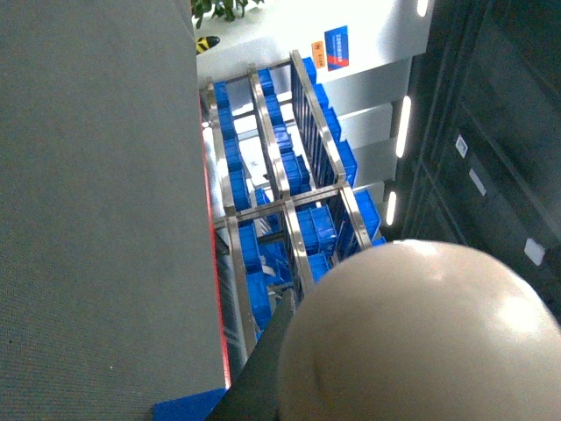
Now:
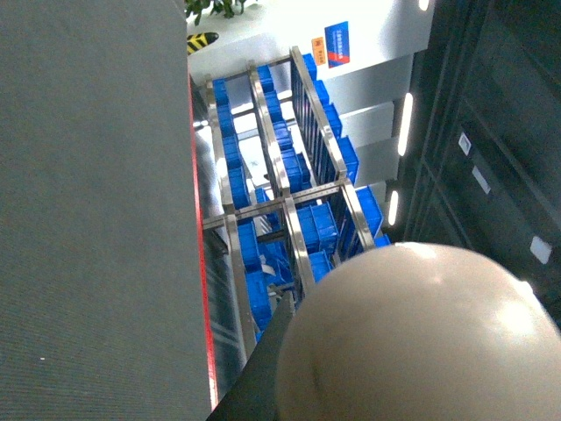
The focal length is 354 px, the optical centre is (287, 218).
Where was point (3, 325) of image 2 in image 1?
[86, 342]
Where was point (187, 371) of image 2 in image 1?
[207, 373]
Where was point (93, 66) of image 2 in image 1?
[127, 109]
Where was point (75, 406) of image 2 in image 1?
[134, 403]
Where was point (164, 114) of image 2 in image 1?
[181, 139]
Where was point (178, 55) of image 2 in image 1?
[189, 78]
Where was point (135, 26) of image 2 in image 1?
[155, 60]
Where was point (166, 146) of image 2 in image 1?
[183, 170]
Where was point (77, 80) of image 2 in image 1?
[118, 126]
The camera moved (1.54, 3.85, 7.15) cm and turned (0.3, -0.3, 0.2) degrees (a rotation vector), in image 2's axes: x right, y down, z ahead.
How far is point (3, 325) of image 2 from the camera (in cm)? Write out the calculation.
Same point in image 1: (86, 342)
Lens distortion: small
Corrected for the turn = (86, 342) rotated by (-0.3, 0.3, -0.2) degrees = (89, 344)
Shift in x = 89 - 3 = 86 px
Pixels from centre = 89 - 287 = -198 px
Depth = (focal length * move right - pixels from centre * move ahead) / shift = (354 * 1.54 - (-198) * 7.15) / 86 = (545.16 - (-1415.7)) / 86 = 1960.86 / 86 = 22.8 cm
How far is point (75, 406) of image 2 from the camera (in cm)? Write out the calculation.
Same point in image 1: (134, 403)
Lens distortion: small
Corrected for the turn = (134, 403) rotated by (-0.3, 0.3, -0.2) degrees = (136, 405)
Shift in x = 136 - 75 = 61 px
Pixels from centre = 136 - 287 = -151 px
Depth = (focal length * move right - pixels from centre * move ahead) / shift = (354 * 1.54 - (-151) * 7.15) / 61 = (545.16 - (-1079.65)) / 61 = 1624.81 / 61 = 26.6 cm
